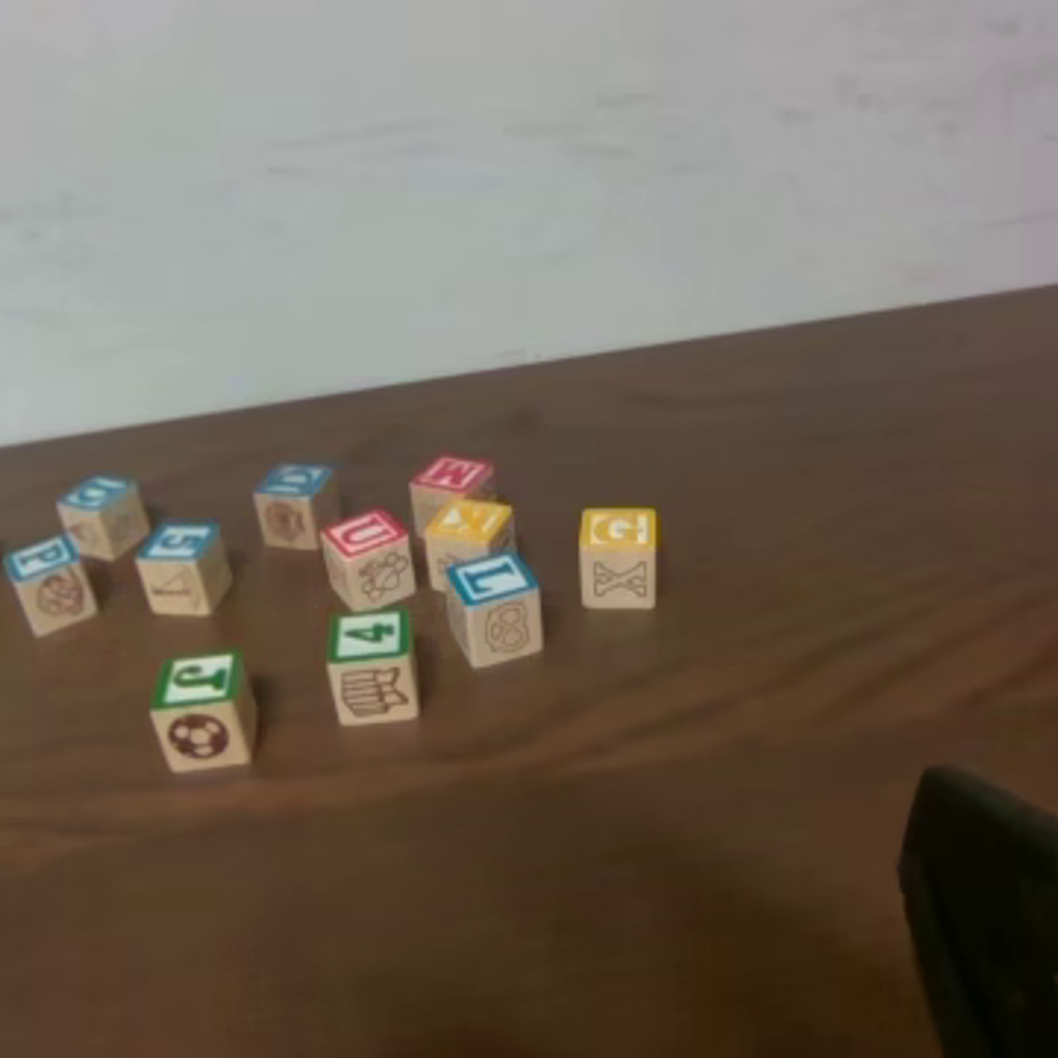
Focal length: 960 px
**Quick one: is the yellow-faced cube at x=621, y=530 under 14 millimeters wide? (yes/no)**
No.

